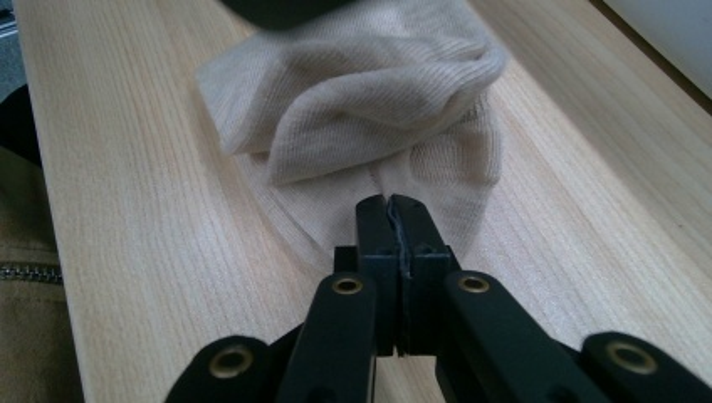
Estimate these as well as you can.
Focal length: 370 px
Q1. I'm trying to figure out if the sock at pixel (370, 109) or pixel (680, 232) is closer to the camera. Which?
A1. the sock at pixel (370, 109)

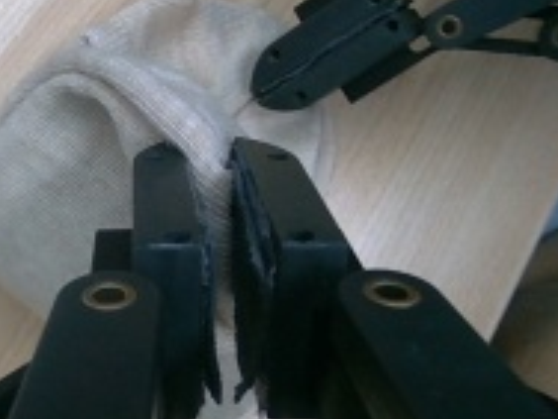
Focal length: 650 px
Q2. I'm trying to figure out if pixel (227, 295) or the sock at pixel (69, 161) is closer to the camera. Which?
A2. pixel (227, 295)

